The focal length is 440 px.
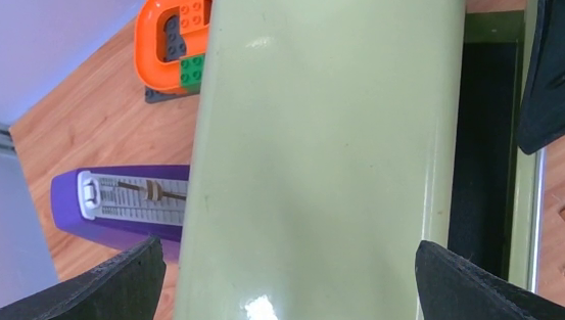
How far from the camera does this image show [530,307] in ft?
0.283

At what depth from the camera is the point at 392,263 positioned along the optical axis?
0.214m

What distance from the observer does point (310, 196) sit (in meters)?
0.234

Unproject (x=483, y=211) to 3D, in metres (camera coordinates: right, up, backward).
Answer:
(0.166, -0.042, -0.357)

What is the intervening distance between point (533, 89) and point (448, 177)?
0.065 meters

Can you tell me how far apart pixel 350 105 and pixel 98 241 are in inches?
8.61

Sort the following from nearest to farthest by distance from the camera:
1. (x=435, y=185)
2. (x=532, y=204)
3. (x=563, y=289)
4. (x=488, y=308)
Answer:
(x=488, y=308) → (x=435, y=185) → (x=532, y=204) → (x=563, y=289)

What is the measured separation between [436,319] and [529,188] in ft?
0.704

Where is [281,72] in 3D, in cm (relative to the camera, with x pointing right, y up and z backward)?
(0.0, 4.9, -25.3)

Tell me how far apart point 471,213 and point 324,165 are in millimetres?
189

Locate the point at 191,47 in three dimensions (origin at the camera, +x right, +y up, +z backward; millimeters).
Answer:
(-101, 125, -509)

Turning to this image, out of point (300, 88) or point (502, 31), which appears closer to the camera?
point (300, 88)

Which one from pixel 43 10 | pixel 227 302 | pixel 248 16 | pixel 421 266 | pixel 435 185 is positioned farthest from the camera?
pixel 43 10

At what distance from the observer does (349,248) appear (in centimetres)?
22.2

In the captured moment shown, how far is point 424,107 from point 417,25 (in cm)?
4.3

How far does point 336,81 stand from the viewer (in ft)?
0.787

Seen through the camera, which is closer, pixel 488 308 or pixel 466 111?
pixel 488 308

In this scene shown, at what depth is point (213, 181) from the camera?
0.253 m

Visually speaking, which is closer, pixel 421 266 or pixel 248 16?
pixel 421 266

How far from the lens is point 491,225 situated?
0.352 m

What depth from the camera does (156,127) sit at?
53.4cm

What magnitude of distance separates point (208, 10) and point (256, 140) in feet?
1.005

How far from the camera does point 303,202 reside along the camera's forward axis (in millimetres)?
234
